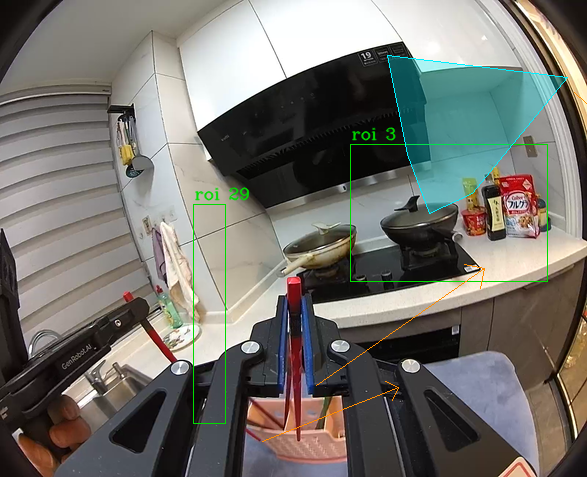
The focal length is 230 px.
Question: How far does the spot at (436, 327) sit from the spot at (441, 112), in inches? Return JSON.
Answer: {"answer_in": 38.7}

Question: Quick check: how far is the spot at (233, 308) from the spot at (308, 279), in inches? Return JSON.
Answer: {"answer_in": 13.5}

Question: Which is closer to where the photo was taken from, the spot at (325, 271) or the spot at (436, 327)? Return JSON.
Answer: {"answer": "spot at (436, 327)"}

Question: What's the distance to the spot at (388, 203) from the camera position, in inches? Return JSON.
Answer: {"answer_in": 41.6}

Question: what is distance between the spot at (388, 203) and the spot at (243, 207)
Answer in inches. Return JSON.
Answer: {"answer_in": 28.5}

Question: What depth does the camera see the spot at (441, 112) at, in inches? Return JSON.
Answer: {"answer_in": 31.6}

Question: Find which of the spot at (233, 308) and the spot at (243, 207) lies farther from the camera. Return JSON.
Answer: {"answer": "spot at (243, 207)"}

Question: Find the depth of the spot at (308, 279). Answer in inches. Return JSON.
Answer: {"answer_in": 38.9}

